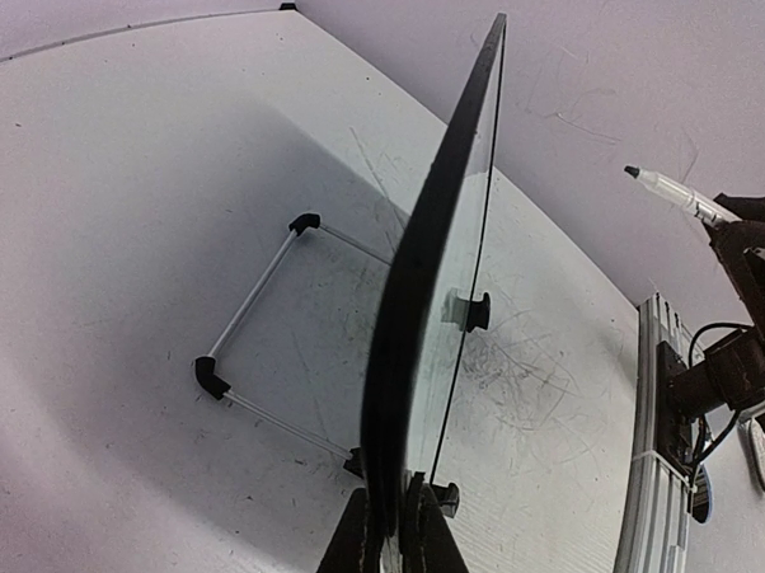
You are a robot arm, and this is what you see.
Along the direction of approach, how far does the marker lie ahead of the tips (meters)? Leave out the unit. 0.089
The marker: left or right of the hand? right
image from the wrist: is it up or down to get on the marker up
